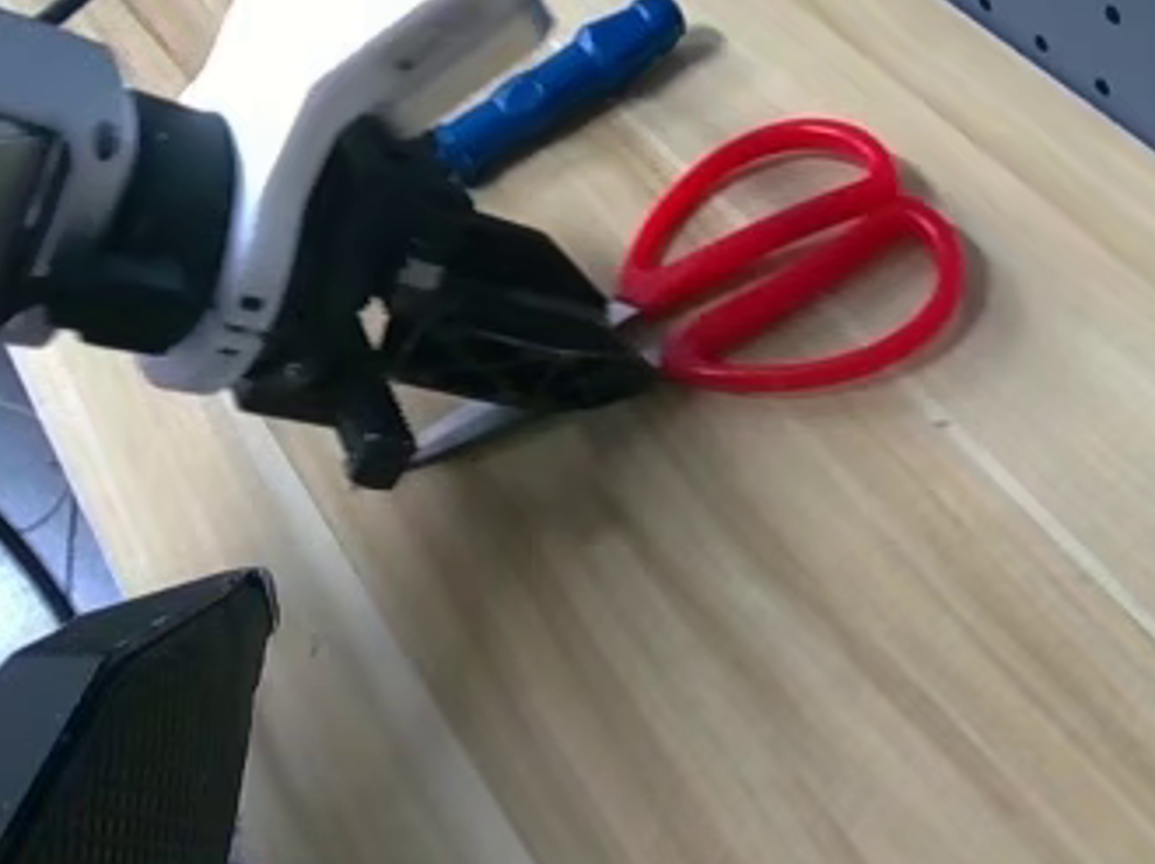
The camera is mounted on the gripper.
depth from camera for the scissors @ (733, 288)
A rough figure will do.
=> The scissors @ (733, 288) sits about 37 cm away.
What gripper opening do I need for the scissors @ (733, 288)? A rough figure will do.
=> About 9 cm across.
